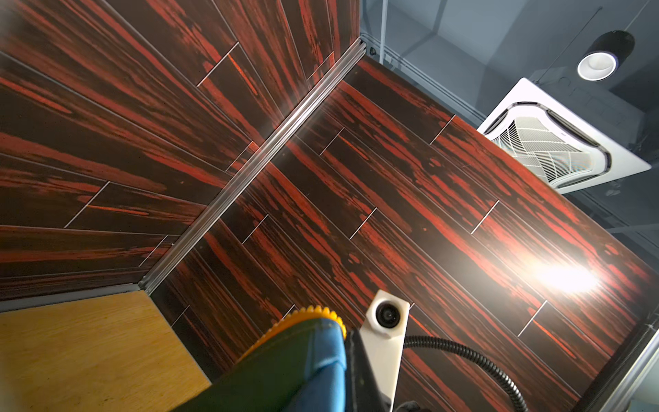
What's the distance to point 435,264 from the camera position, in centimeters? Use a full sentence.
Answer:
Point 435,264 has a depth from the camera of 60.0 centimeters.
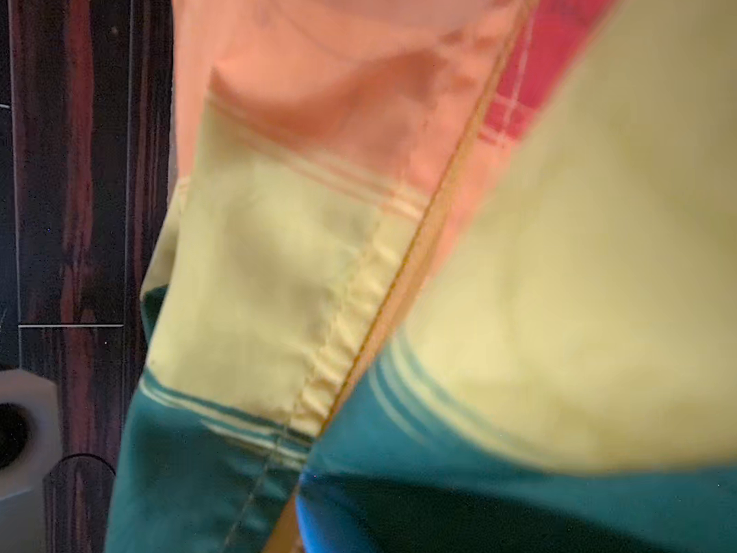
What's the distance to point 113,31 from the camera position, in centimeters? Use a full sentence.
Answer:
Point 113,31 has a depth from the camera of 50.7 centimeters.
